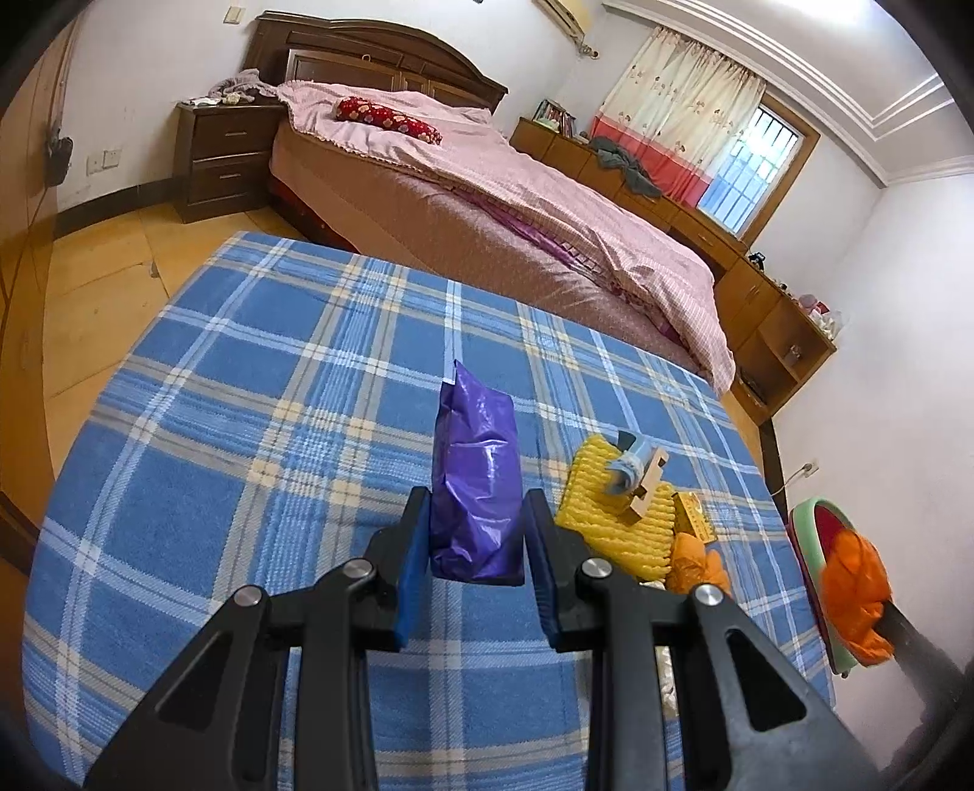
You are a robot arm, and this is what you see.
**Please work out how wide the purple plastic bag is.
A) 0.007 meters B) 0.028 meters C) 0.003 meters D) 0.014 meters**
B)

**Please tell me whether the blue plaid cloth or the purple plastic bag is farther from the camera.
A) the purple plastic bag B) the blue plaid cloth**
B)

